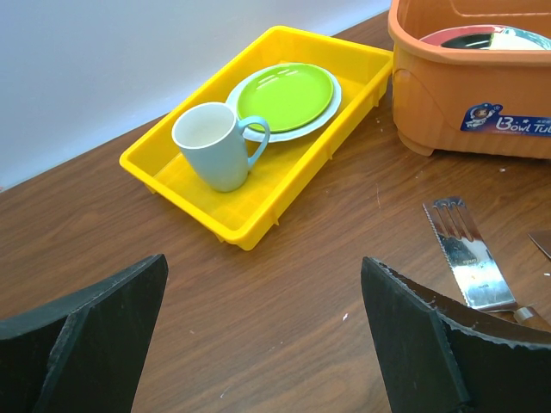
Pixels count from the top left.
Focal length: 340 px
Q: Distance of pixel (428, 70) from the lens? Tell me briefly.
A: Close to 338 mm.
Q: how far past pixel (115, 341) is pixel (177, 81), depth-wise
Tell me briefly.
A: About 516 mm further away.
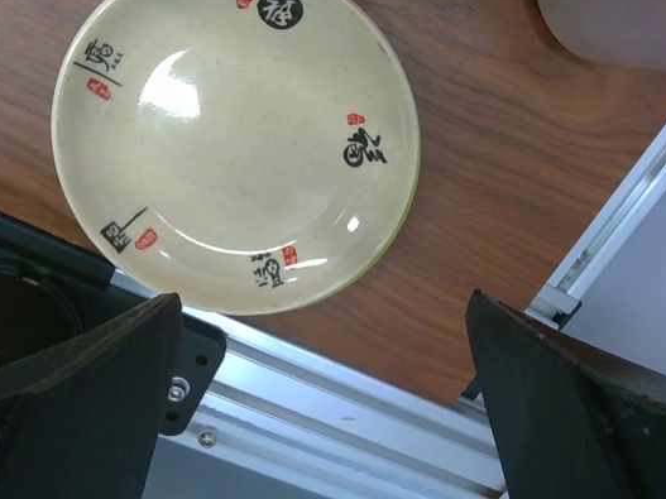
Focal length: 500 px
Q: Distance of pixel (310, 344) from the lens? Tell me briefly.
A: Close to 272 mm.
Q: how far past pixel (168, 321) is pixel (405, 346), depth-wise
Tell me briefly.
A: About 140 mm further away.
